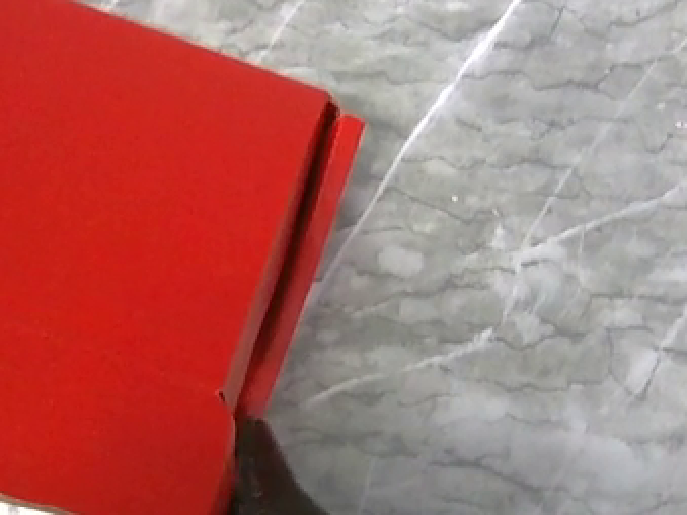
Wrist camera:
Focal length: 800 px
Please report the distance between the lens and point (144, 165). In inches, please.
4.9 inches.
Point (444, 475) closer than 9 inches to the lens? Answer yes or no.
Yes.
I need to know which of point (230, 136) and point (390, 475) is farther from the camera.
Point (390, 475).
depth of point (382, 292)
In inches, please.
7.2 inches.
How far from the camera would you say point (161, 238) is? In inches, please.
4.5 inches.
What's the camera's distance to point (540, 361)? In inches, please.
7.3 inches.
